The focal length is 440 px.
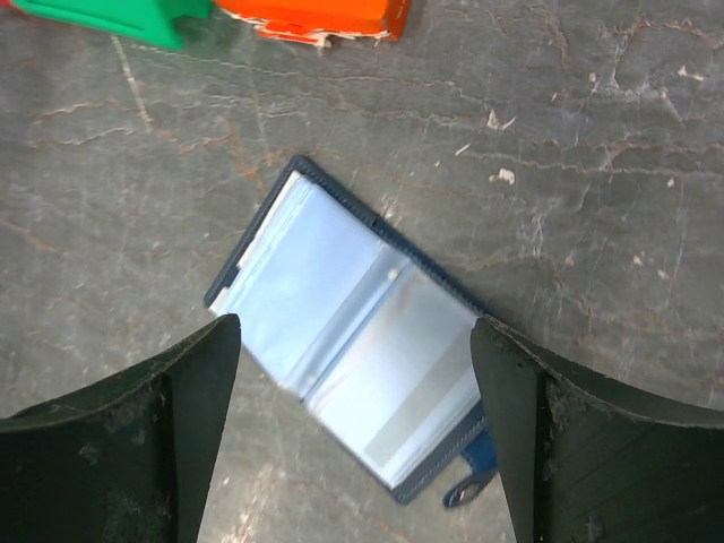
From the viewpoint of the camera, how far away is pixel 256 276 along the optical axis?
0.239 meters

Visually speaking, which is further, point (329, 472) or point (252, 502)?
point (252, 502)

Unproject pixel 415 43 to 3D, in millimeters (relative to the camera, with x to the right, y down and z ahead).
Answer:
(26, -108, 207)

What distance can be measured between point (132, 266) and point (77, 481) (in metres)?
0.244

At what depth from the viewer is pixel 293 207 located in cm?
22.6

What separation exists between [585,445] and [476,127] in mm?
158

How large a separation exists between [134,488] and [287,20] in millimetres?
210

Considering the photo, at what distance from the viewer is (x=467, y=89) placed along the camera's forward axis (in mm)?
201

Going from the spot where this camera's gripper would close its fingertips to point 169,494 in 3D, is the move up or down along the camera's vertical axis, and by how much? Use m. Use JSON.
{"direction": "down", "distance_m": 0.029}

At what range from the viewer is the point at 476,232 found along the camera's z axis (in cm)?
20.3

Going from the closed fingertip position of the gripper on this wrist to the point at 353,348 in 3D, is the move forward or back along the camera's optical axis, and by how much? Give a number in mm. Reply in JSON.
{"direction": "forward", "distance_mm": 70}

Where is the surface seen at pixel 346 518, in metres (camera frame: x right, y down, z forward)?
(-0.007, 0.133, 0.238)

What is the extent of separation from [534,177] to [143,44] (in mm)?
240

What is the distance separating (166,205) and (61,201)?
0.093 m

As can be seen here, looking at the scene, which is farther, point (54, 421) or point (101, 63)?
point (101, 63)

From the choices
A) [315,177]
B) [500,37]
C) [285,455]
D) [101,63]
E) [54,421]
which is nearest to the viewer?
[54,421]

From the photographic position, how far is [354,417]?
0.222m

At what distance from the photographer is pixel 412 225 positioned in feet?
0.703

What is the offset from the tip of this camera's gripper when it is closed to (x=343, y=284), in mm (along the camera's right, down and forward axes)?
(-6, -12, 68)

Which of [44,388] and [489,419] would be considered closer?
[489,419]

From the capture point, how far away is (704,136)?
0.170 meters

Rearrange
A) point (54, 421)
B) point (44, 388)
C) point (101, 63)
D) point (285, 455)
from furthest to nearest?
point (44, 388)
point (101, 63)
point (285, 455)
point (54, 421)

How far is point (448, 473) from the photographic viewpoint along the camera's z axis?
217 millimetres

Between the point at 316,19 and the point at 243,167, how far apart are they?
0.278 ft

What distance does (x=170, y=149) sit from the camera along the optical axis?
264mm

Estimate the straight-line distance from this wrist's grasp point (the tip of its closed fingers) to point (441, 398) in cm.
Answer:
8.1

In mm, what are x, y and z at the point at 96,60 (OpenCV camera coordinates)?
(-168, -136, 280)
